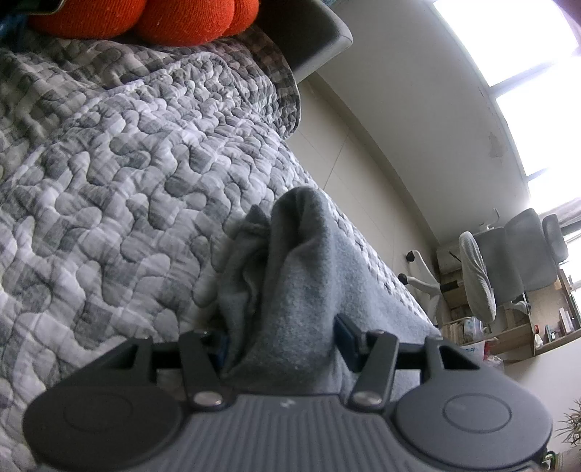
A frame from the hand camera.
- Between the quilt at (109, 163) and the point at (155, 88), how much farther out is the latter?
- Something like 0.046 m.
- How distant is the point at (382, 67) from the point at (482, 108)?
- Approximately 0.779 m.
- Find how much deeper the point at (507, 317) is than the office chair at (508, 261) in this image.
- Around 0.308 m, I think.
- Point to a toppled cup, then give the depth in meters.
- There isn't a toppled cup in this view.
- Find a grey garment. Give the pixel, then the depth in meters.
- (301, 261), 0.126 m
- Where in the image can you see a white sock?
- The camera can't see the white sock from here.
- How far back from the lens is the grey quilted cover at (109, 182)?
- Roughly 0.125 m.
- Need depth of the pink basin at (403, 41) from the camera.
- I'd need a view that shows the pink basin, and this one doesn't.
